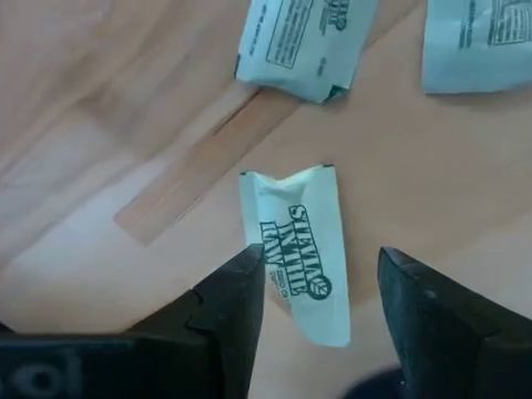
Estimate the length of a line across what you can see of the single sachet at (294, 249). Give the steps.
True span ≈ 5.6 cm
Edges: (287, 178), (303, 333)
Span in the image = sqrt((303 - 287)^2 + (333 - 178)^2) = 156 px
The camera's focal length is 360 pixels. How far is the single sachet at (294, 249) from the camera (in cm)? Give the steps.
Depth = focal length * true span / span in the image = 360 * 5.6 / 156 = 12.9 cm
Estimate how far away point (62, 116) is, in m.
0.12
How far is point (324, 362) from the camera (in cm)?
16.0
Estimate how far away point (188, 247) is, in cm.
13.6
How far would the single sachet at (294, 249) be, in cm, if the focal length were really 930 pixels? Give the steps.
Depth = focal length * true span / span in the image = 930 * 5.6 / 156 = 33.4 cm
